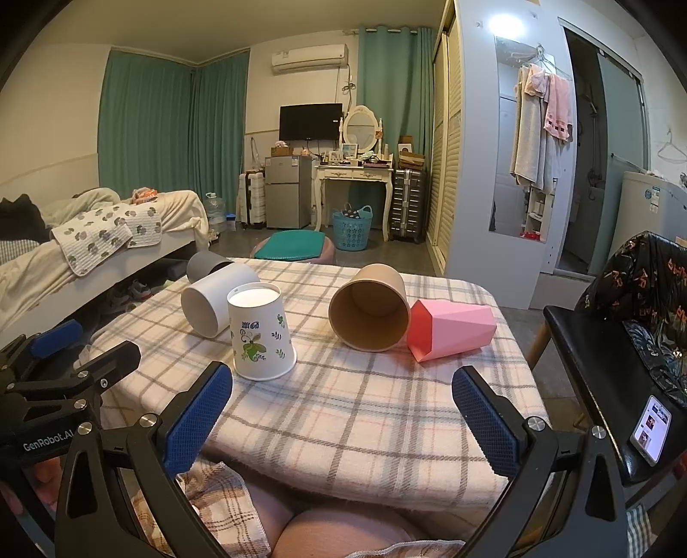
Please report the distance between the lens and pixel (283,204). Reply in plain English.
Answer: It's roughly 268 cm from the lens.
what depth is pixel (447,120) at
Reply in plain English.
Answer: Looks like 162 cm.
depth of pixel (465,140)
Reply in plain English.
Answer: About 108 cm from the camera.
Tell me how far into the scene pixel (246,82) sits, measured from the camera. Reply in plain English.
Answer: It's about 246 cm away.
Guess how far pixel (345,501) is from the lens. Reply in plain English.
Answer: 17 cm, roughly.
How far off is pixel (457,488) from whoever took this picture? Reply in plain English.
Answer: Maybe 14 cm.
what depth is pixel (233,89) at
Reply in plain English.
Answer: It's about 253 cm away.
